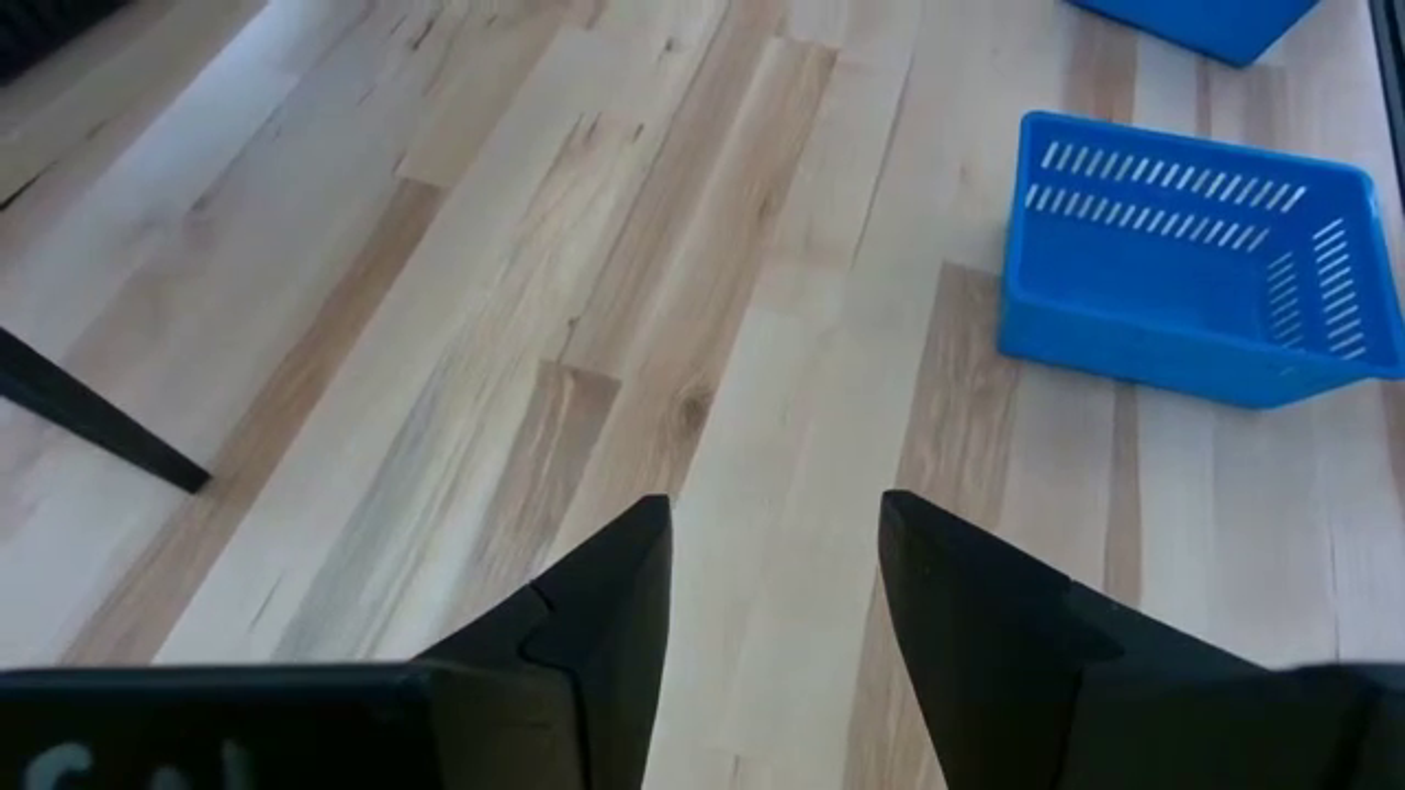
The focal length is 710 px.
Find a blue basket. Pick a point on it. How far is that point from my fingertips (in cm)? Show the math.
Where the fingertips would meet: at (775, 526), depth ≈ 11.0 cm
Blue basket: at (1201, 286), depth ≈ 36.1 cm
Ahead = object depth - fingertip depth = 36.1 - 11.0 = 25.1 cm
Right of the fingertips ≈ 24.2 cm
Down from the fingertips ≈ -7.8 cm
Total distance = sqrt(ahead^2 + right^2 + down^2) = sqrt(25.1^2 + 24.2^2 + (-7.8)^2) = 35.7 cm
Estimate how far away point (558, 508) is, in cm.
30.8
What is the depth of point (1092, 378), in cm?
33.7
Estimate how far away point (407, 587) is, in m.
0.29
